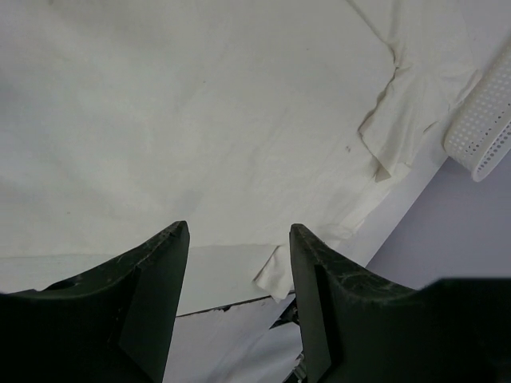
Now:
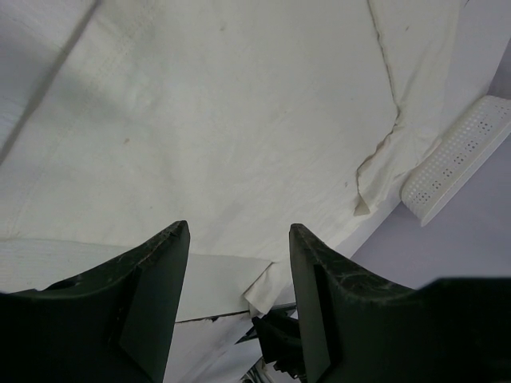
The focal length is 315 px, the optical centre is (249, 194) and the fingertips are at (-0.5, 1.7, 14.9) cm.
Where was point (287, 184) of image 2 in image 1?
[255, 162]
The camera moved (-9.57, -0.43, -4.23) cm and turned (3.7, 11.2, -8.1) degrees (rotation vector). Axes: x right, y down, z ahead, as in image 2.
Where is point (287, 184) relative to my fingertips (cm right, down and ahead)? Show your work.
In image 1: (255, 162)
Lens distortion: small
Corrected for the turn = (255, 162) rotated by (-3.7, -11.2, 8.1) degrees = (196, 179)
Disparity in x = 196 - 287 = -91 px
Pixels from centre = 196 - 249 = -53 px
Depth = (focal length * move right - pixels from centre * move ahead) / disparity = (315 * (-9.57) - (-53) * (-4.23)) / (-91) = (-3014.55 - 224.19) / (-91) = -3238.74 / (-91) = 35.6 cm
Right of the camera = (x - centre x) * depth / focal length = (287 - 249) * 35.6 / 315 = 4.3 cm
Down from the camera = (y - centre y) * depth / focal length = (184 - 194) * 35.6 / 315 = -1.1 cm
Offset = (right, down, depth) - fingertips = (4.3, -1.1, 35.6) - (-0.5, 1.7, 14.9) = (4.8, -2.8, 20.7) cm
Would closing now pinch that exact spot? no
